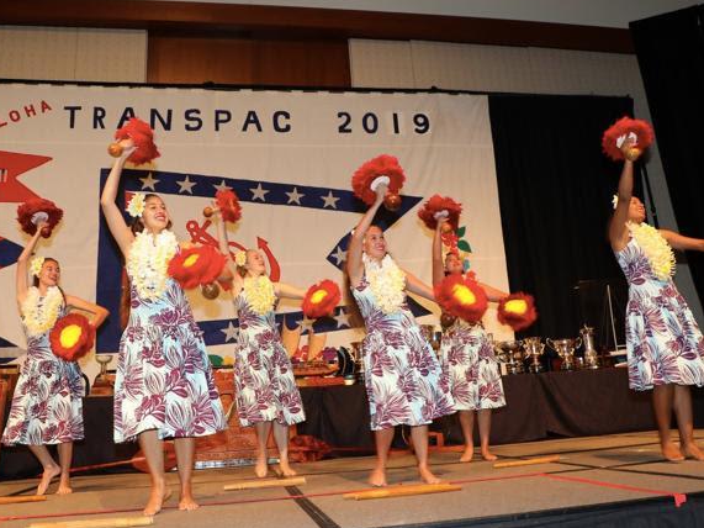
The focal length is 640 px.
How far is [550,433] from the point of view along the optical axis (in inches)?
253

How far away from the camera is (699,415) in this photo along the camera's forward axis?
6029 mm

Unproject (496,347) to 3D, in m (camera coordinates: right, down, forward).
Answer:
(1.51, 0.87, 6.64)

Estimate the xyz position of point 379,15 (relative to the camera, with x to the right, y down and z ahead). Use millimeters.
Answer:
(353, -3241, 8303)

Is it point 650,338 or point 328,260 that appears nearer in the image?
point 650,338

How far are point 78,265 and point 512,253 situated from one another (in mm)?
5123

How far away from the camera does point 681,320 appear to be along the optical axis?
12.4 feet

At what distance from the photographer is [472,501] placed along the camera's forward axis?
107 inches

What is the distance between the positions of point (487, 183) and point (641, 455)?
186 inches

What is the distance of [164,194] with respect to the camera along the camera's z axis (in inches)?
285

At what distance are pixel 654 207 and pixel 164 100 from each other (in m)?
6.63

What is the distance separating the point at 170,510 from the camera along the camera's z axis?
9.68ft

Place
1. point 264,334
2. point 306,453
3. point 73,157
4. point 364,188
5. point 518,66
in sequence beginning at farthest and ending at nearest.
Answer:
point 518,66 > point 73,157 > point 306,453 > point 264,334 > point 364,188

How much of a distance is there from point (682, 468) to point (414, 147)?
17.8 feet

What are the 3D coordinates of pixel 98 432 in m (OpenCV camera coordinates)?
(-2.25, 1.49, 5.63)

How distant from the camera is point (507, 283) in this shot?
789 cm

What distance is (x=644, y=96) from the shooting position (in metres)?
9.42

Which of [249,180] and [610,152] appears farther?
[249,180]

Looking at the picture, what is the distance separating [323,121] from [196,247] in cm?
507

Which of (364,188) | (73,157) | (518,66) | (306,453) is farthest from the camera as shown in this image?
(518,66)

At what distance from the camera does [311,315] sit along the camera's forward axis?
4.03 m

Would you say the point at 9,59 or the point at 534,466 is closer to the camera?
the point at 534,466

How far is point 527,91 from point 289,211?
3.97 metres
